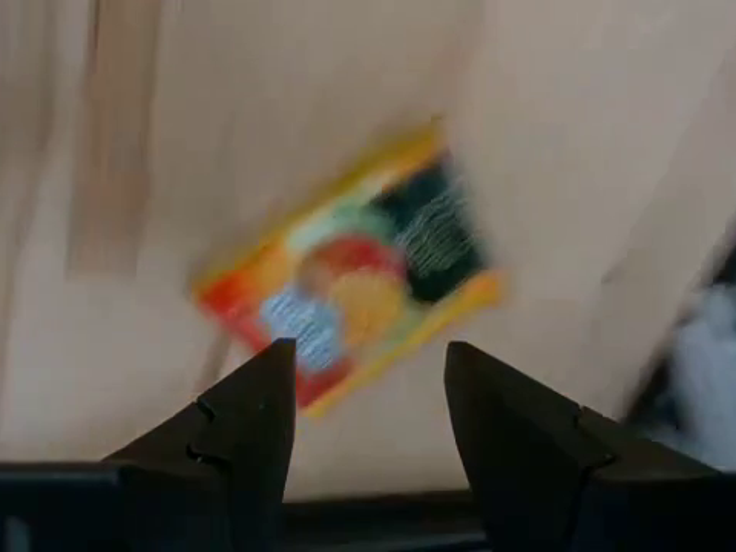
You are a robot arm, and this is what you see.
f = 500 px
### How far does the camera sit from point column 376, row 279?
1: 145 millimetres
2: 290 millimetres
1

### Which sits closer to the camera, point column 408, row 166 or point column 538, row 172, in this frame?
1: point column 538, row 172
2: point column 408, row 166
2

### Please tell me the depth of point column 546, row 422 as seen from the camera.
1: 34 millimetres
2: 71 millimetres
2

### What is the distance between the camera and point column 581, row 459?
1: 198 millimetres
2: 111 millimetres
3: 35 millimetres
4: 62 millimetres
4

